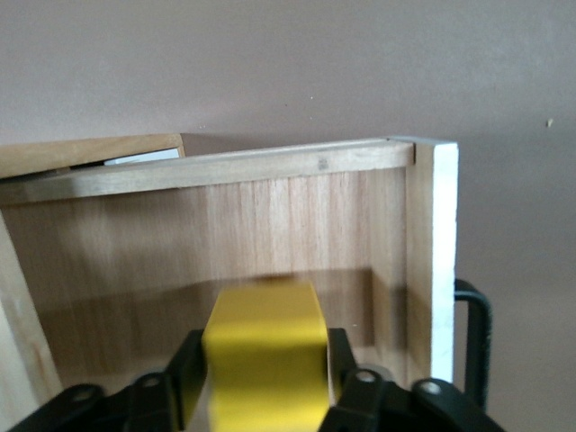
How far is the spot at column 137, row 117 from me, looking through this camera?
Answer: 30.2 cm
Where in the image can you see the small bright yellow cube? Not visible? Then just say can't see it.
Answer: column 264, row 353
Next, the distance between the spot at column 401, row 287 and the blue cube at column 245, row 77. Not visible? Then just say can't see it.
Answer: can't see it
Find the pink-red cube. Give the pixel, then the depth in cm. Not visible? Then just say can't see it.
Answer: can't see it
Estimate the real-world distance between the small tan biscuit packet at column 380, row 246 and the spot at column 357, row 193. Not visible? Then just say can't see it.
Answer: can't see it
